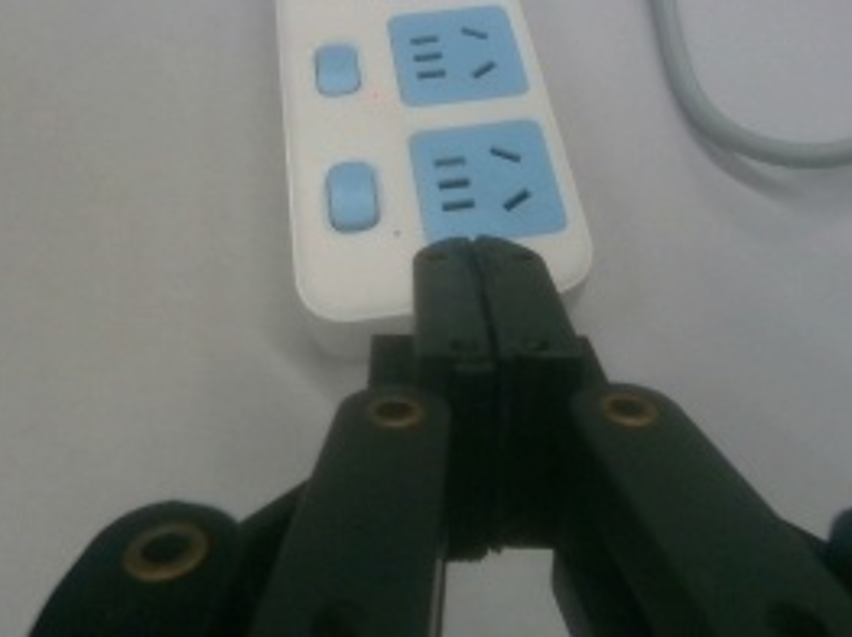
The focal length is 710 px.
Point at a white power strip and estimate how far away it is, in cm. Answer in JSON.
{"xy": [427, 160], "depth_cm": 17.7}
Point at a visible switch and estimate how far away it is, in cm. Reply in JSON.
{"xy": [356, 206], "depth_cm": 16.9}
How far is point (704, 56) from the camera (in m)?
0.232
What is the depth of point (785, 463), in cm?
17.1
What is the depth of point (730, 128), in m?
0.207
